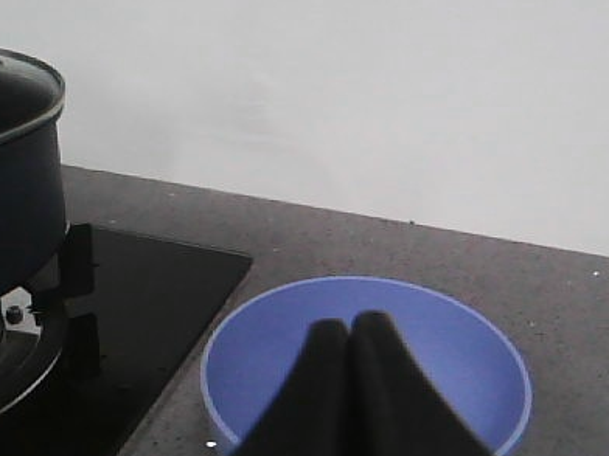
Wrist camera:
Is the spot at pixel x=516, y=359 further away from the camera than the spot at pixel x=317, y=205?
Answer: no
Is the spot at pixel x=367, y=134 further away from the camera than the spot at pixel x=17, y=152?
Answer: yes
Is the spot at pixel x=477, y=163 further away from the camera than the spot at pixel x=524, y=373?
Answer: yes
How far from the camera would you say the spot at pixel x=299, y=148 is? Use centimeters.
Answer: ~62.9 centimeters
